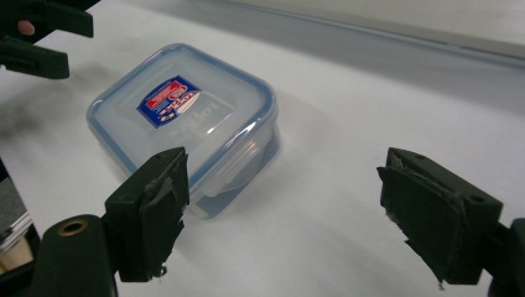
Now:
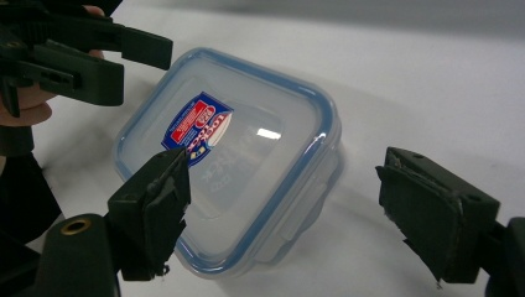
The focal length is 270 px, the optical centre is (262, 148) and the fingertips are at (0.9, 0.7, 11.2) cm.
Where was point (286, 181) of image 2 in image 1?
[232, 140]
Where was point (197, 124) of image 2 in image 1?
[170, 97]
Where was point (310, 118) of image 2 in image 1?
[256, 102]
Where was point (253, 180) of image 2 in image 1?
[207, 138]
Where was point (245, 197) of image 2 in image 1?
[200, 149]
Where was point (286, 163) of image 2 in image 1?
[234, 129]
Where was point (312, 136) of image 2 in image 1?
[256, 114]
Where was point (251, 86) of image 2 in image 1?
[218, 76]
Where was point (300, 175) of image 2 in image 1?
[242, 137]
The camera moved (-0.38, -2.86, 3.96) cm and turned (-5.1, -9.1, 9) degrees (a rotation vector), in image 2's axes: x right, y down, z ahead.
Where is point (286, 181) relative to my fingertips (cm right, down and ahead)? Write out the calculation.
In image 1: (232, 140)
Lens distortion: small
Without the rotation = (232, 140) rotated by (5.1, 9.1, -9) degrees = (272, 117)
Disparity in y = 117 − 181 = -64 px
Pixels from centre = 117 − 148 = -31 px
Depth = (focal length × move down − pixels from centre × move ahead) ÷ disparity = (270 × (-2.86) − (-31) × 3.96) ÷ (-64) = (-772.2 − (-122.76)) ÷ (-64) = -649.44 ÷ (-64) = 10.1 cm
Right of the camera = (x − centre x) × depth ÷ focal length = (286 − 262) × 10.1 ÷ 270 = 0.9 cm
Down from the camera = (y − centre y) × depth ÷ focal length = (181 − 148) × 10.1 ÷ 270 = 1.2 cm
Offset = (right, down, depth) − fingertips = (0.9, 1.2, 10.1) − (0.9, 0.7, 11.2) = (0.0, 0.5, -1.1) cm
Is that point where the fingertips would close? yes
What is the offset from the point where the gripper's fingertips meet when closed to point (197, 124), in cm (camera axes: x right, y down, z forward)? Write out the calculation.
In image 1: (170, 97)
Lens distortion: small
Without the rotation = (170, 97) rotated by (5.1, 9.1, -9) degrees = (206, 86)
Disparity in y = 86 − 124 = -38 px
Pixels from centre = 86 − 148 = -62 px
Depth = (focal length × move down − pixels from centre × move ahead) ÷ disparity = (270 × (-2.86) − (-62) × 3.96) ÷ (-38) = (-772.2 − (-245.52)) ÷ (-38) = -526.68 ÷ (-38) = 13.9 cm
Right of the camera = (x − centre x) × depth ÷ focal length = (197 − 262) × 13.9 ÷ 270 = -3.3 cm
Down from the camera = (y − centre y) × depth ÷ focal length = (124 − 148) × 13.9 ÷ 270 = -1.2 cm
Offset = (right, down, depth) − fingertips = (-3.3, -1.2, 13.9) − (0.9, 0.7, 11.2) = (-4.2, -1.9, 2.7) cm
Is that point where the fingertips would close? no
